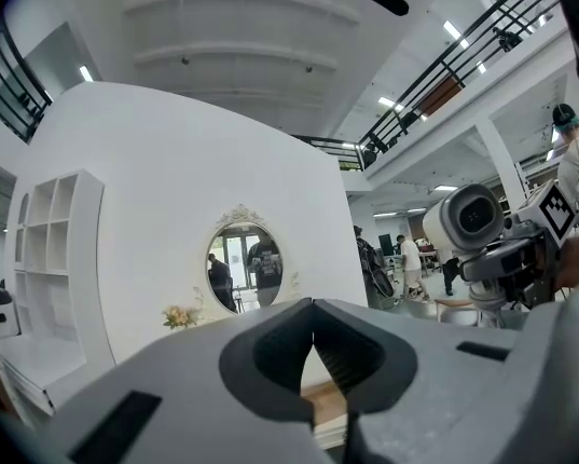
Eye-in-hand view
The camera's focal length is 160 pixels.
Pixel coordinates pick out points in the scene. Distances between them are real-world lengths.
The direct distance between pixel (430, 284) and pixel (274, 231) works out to 16ft.
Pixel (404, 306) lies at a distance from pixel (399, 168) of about 9ft.
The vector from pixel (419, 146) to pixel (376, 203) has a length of 9ft.
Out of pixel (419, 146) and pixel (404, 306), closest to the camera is pixel (419, 146).
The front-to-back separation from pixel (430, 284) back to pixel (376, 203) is 4ft.
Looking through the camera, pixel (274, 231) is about 3ft away.
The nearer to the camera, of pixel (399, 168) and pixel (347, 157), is pixel (399, 168).
